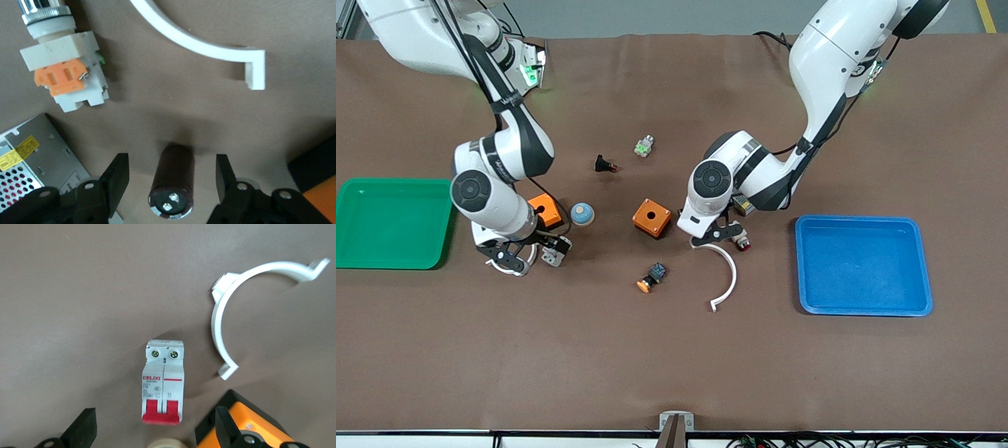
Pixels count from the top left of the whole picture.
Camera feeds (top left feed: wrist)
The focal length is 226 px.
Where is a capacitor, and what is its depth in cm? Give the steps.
Pixel: (173, 182)
Edges: (153, 180), (193, 181)
Apparent size = √((193 − 153)² + (181 − 180)²) = 40 px
Physical size ≈ 2.7 cm
Depth = focal length × physical size ÷ apparent size = 226 × 2.7 ÷ 40 = 15.3 cm
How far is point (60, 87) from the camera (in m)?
0.14
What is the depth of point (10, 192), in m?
0.16
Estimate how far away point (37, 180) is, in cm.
15.4
